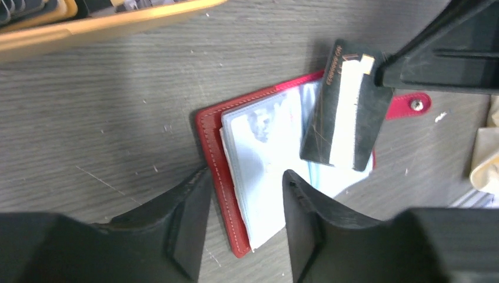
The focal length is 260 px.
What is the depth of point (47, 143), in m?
0.107
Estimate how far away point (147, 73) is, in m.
0.123
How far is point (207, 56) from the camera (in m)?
0.137
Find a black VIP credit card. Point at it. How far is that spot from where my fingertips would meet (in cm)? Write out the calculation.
Where the fingertips would meet: at (245, 173), depth ~ 14.9 cm
Black VIP credit card: at (352, 103), depth ~ 17.4 cm
Ahead = object depth - fingertip depth = 17.4 - 14.9 = 2.5 cm
Right of the fingertips ~ 7.3 cm
Down from the fingertips ~ -4.5 cm
Distance = sqrt(ahead**2 + right**2 + down**2) = sqrt(2.5**2 + 7.3**2 + (-4.5)**2) = 8.9 cm
